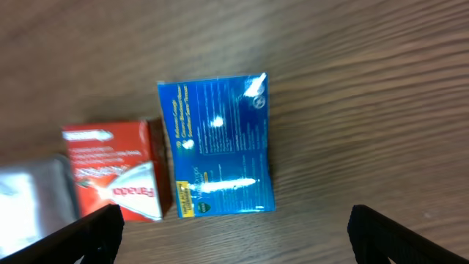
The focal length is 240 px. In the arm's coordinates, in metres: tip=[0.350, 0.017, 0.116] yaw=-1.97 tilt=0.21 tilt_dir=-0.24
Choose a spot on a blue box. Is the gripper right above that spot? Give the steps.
Blue box: at (215, 108)
Going straight down, the gripper lands at: (236, 151)
Offset right in the image: about -0.016 m
Offset up in the image: about 0.032 m
Image right, in the arm's axes = (cos(yaw), sin(yaw)) = (cos(-1.97), sin(-1.97)) = (-0.389, -0.921)
Image up, in the arm's axes = (-sin(yaw), cos(yaw)) = (0.921, -0.389)
Move = offset right * image right + offset up * image up = -0.016 * (-0.389, -0.921) + 0.032 * (0.921, -0.389) = (0.036, 0.002) m
Goal = tip + move = (0.350, 0.017) + (0.036, 0.002) = (0.386, 0.019) m
Distance to move = sqrt(0.036^2 + 0.002^2) = 0.036 m
Lined up (within 0.02 m)? 0.036 >= 0.02, so no
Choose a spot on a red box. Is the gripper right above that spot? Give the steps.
Red box: at (116, 154)
Going straight down, the gripper lands at: (236, 151)
Offset right in the image: about -0.097 m
Offset up in the image: about -0.005 m
Image right, in the arm's axes = (cos(yaw), sin(yaw)) = (cos(-1.97), sin(-1.97)) = (-0.389, -0.921)
Image up, in the arm's axes = (-sin(yaw), cos(yaw)) = (0.921, -0.389)
Move = offset right * image right + offset up * image up = -0.097 * (-0.389, -0.921) + (-0.005) * (0.921, -0.389) = (0.033, 0.091) m
Goal = tip + move = (0.350, 0.017) + (0.033, 0.091) = (0.383, 0.108) m
Distance to move = sqrt(0.033^2 + 0.091^2) = 0.097 m
Lined up (within 0.02 m)? 0.097 >= 0.02, so no
